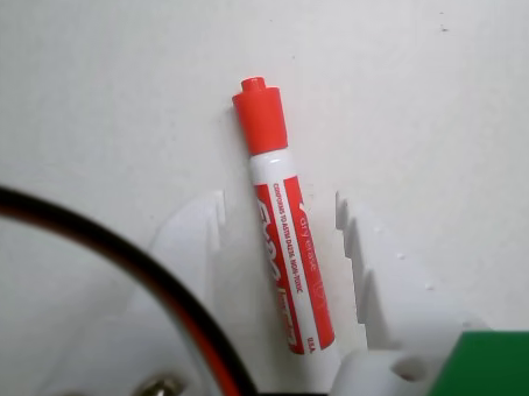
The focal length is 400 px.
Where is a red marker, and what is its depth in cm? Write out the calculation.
Position in the image: (280, 227)
Edge pixels: (251, 76), (313, 350)
Span in the image = √((313 - 251)² + (350 - 76)²) = 281 px
True span ≈ 11.3 cm
Distance = focal length × true span / span in the image = 400 × 11.3 / 281 = 16.1 cm
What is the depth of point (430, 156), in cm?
18.1
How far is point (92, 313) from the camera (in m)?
0.165
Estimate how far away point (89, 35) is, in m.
0.168
